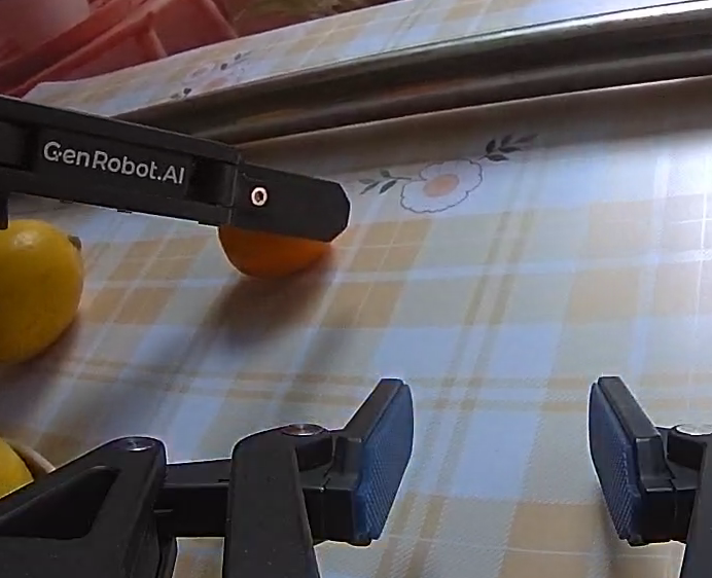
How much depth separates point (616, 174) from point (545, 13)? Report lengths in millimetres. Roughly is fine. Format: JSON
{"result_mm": 107}

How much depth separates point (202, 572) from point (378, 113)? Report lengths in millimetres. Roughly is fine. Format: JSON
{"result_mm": 118}

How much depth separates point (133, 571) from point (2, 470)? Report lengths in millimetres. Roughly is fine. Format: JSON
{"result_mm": 128}

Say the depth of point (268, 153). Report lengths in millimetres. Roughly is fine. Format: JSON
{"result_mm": 348}

